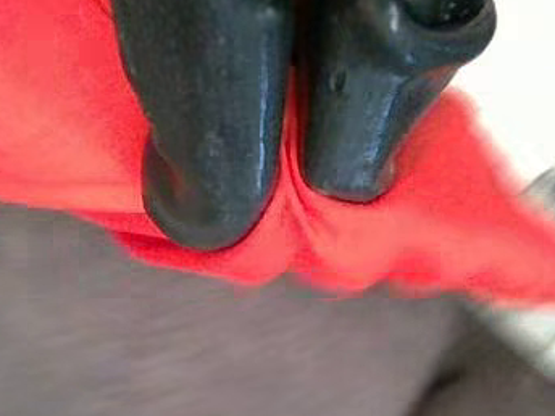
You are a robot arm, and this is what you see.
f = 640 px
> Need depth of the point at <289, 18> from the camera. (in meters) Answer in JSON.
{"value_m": 0.061}
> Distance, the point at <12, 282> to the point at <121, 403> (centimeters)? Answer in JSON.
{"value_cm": 9.4}
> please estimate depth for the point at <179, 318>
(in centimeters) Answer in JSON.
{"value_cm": 35.2}
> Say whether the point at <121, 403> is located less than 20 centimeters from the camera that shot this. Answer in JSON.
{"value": false}
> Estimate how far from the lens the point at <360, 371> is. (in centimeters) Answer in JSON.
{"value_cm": 42.7}
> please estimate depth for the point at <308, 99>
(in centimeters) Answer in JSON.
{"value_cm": 7.0}
